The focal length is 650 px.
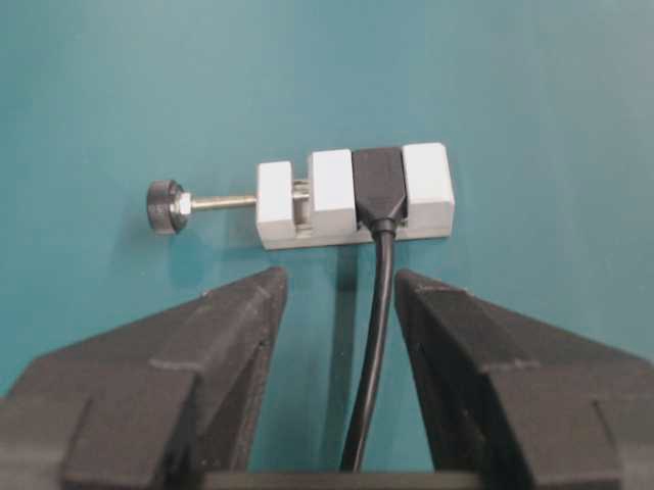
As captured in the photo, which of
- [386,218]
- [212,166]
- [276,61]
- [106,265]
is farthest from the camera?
[276,61]

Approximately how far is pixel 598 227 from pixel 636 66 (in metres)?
0.080

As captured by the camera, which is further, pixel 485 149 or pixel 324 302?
pixel 485 149

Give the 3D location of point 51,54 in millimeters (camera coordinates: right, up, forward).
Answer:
(-118, 83, 289)

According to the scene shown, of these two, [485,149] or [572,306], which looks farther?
[485,149]

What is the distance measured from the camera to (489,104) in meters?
0.251

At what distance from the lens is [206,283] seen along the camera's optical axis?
0.716ft

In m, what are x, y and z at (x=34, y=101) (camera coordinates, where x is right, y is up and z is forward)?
(-0.119, 0.059, 0.274)

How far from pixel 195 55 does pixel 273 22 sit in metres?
0.037

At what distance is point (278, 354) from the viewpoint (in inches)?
7.97

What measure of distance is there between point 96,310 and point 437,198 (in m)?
0.118

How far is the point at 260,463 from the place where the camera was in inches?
7.31

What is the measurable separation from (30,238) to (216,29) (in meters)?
0.122

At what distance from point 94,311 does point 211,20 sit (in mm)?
146

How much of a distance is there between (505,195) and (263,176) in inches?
3.35

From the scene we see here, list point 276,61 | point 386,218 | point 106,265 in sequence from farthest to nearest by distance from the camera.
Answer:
1. point 276,61
2. point 106,265
3. point 386,218

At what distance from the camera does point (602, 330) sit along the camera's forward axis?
0.650ft

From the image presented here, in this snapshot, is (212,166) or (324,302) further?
(212,166)

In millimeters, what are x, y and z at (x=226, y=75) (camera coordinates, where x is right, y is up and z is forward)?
(-37, 70, 272)

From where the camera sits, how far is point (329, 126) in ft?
0.826

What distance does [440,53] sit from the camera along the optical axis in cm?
26.8

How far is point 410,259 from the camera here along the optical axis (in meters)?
0.217

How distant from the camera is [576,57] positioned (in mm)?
260
